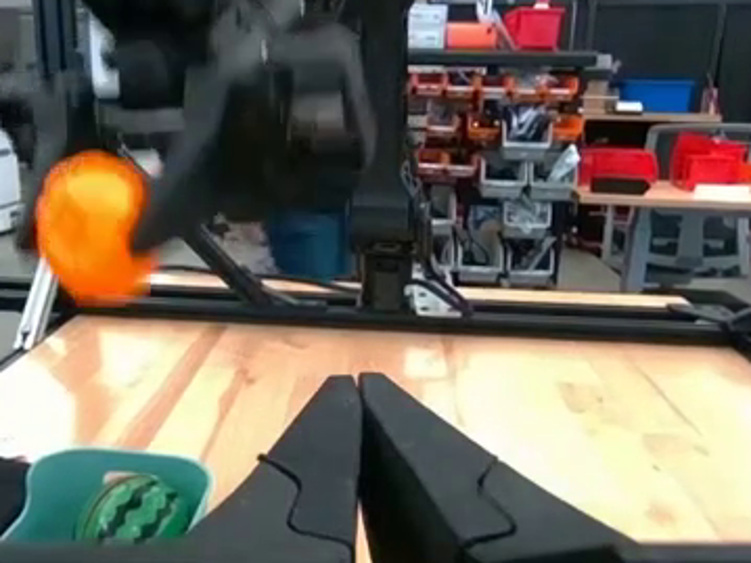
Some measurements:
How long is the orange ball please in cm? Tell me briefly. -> Around 5.8 cm, longest side.
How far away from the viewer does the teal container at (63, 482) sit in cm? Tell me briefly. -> It's 37.5 cm away.
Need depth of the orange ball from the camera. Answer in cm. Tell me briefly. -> Approximately 24.7 cm.
